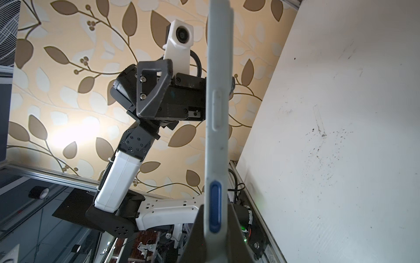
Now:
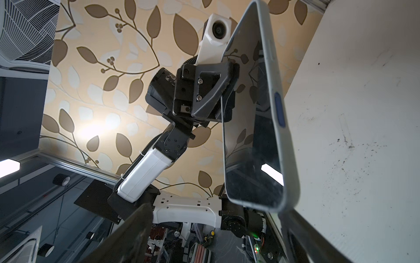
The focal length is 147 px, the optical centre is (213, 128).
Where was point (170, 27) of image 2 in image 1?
[147, 24]
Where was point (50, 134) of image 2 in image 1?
[19, 143]
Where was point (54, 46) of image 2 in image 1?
[17, 46]
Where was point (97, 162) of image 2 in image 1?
[76, 169]
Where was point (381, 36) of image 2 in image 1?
[346, 30]
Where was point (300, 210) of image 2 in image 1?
[282, 199]
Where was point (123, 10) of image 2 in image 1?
[94, 6]
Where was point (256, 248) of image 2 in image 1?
[244, 240]
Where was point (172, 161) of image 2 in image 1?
moved
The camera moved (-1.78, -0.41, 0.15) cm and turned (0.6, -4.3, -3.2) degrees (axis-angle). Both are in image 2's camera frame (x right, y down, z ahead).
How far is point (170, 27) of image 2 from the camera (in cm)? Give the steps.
Same point in image 1: (147, 24)
Lens distortion: small, but non-square pixels can throw off triangulation
Estimated depth ~ 58.4 cm
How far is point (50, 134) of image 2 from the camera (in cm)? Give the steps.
Same point in image 1: (19, 143)
Lens distortion: small
Corrected for the turn = (19, 143) rotated by (-0.6, 4.3, 3.2) degrees = (46, 134)
Disparity in x = 46 - 50 = -4 px, too small to triangulate
Estimated depth ~ 64.7 cm
